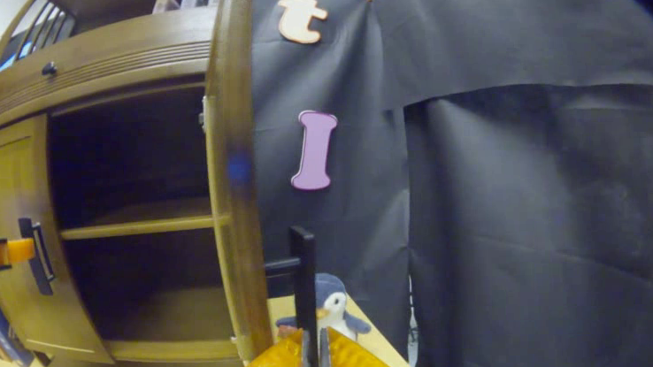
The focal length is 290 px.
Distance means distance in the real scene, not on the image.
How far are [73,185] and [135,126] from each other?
0.276 m

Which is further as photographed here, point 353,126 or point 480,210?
point 353,126

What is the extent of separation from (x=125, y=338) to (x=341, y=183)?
2.874ft

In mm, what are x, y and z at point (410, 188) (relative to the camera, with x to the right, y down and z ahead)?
(303, 16, 1003)

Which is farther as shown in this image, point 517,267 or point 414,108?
point 414,108

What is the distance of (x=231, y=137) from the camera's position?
0.420 feet

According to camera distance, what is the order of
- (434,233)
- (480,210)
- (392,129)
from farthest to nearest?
(392,129) → (434,233) → (480,210)

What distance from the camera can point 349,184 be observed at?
1.032 meters

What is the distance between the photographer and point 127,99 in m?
0.357

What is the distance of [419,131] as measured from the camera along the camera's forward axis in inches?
37.46

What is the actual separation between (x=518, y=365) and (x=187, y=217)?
36.80 inches

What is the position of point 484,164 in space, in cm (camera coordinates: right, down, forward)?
(42.8, -7.0, 69.1)

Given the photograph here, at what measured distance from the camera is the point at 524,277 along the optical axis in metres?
0.567

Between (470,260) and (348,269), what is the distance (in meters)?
0.476

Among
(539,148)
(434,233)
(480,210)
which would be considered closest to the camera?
(539,148)

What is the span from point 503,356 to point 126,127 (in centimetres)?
129.3

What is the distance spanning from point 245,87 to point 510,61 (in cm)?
73.5

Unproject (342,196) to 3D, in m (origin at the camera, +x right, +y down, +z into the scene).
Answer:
(0.059, 0.053, 1.023)

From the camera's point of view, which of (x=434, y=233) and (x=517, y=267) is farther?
(x=434, y=233)

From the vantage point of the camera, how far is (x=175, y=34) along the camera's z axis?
35.6 centimetres

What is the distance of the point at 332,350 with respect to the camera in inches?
4.25

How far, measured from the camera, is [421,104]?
0.922 m

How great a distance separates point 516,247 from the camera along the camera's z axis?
1.961 ft
